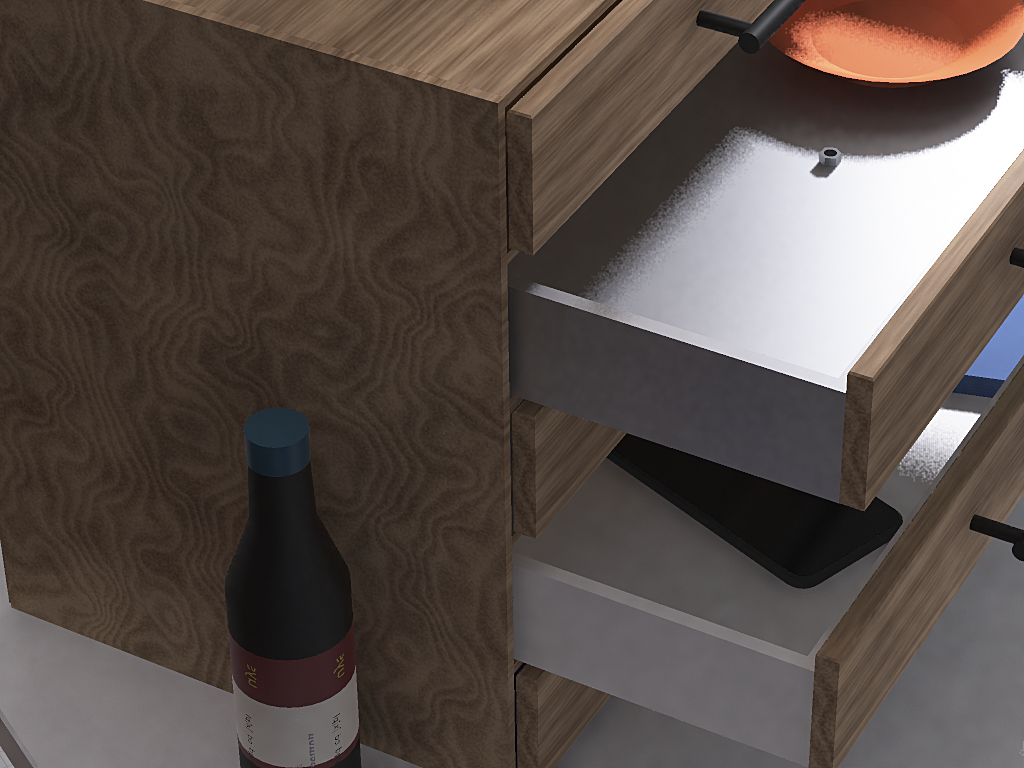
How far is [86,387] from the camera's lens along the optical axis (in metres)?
1.578

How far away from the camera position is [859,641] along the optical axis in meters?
1.450

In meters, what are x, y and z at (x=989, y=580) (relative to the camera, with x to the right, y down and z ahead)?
(0.257, 0.106, 1.718)

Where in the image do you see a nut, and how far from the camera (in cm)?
[830,157], 158.4 cm

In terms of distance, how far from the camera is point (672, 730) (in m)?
1.628

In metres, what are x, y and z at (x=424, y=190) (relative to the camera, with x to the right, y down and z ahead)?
(-0.038, -0.084, 1.389)

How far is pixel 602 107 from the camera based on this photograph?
1409mm

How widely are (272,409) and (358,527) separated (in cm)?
9.4

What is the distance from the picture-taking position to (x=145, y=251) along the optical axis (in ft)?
4.926

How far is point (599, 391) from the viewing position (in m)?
1.418

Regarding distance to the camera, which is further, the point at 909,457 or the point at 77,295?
the point at 909,457

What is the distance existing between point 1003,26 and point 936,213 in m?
0.157

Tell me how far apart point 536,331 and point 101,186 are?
227 millimetres

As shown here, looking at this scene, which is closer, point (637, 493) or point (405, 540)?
point (405, 540)

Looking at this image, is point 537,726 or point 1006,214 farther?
point 537,726

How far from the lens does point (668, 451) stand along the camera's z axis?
165.3 cm

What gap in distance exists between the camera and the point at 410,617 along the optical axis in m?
1.550

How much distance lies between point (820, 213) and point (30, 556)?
1.496 ft
